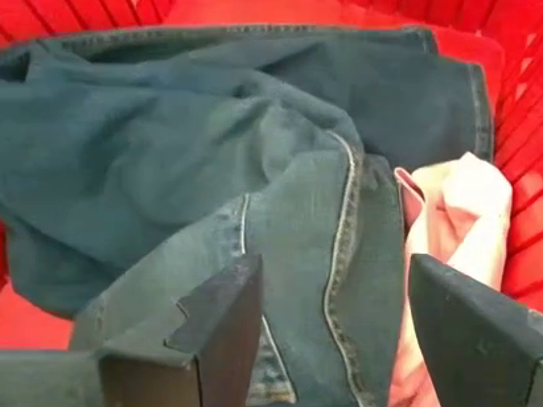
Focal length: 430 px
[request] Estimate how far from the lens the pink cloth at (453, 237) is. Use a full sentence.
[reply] The pink cloth at (453, 237) sits 11.9 inches from the camera.
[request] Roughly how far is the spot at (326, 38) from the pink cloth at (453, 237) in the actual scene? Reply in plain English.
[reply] Straight-line distance, the spot at (326, 38) to the pink cloth at (453, 237): 8.3 inches.
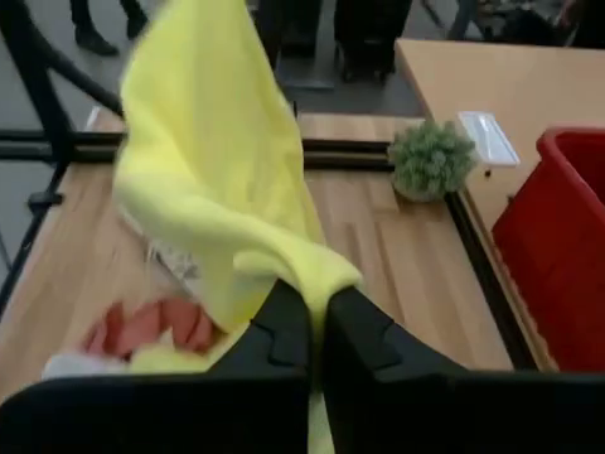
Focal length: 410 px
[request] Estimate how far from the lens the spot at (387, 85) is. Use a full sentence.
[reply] The spot at (387, 85) sits 99.4 inches from the camera.
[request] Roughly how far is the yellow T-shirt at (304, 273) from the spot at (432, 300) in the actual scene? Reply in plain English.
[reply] Straight-line distance, the yellow T-shirt at (304, 273) to the spot at (432, 300): 23.6 inches.
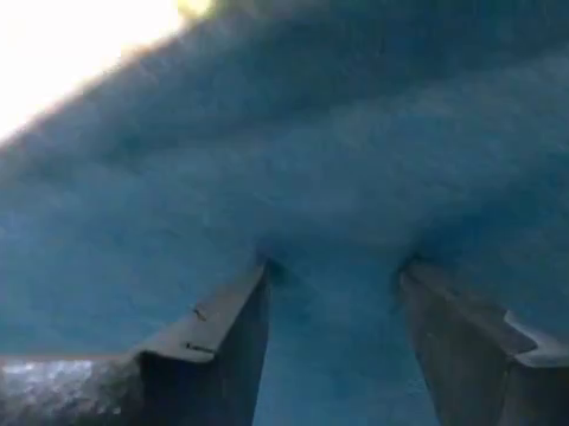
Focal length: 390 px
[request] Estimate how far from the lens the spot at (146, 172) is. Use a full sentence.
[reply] The spot at (146, 172) sits 4.4 inches from the camera.
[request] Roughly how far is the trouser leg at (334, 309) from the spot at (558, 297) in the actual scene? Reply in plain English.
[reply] Straight-line distance, the trouser leg at (334, 309) to the spot at (558, 297): 2.5 inches.
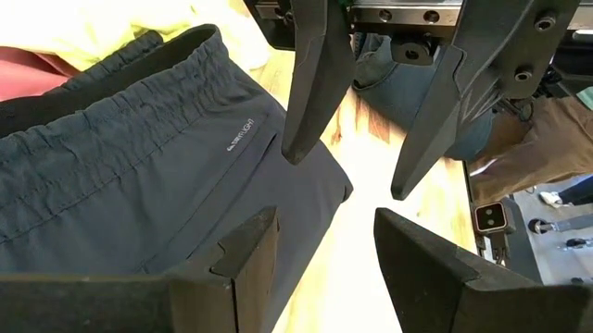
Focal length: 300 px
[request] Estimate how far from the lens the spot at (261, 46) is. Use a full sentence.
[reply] The spot at (261, 46) sits 15.0 inches from the camera.
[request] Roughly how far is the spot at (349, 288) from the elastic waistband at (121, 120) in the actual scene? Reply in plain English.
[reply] Straight-line distance, the spot at (349, 288) to the elastic waistband at (121, 120): 10.4 inches.
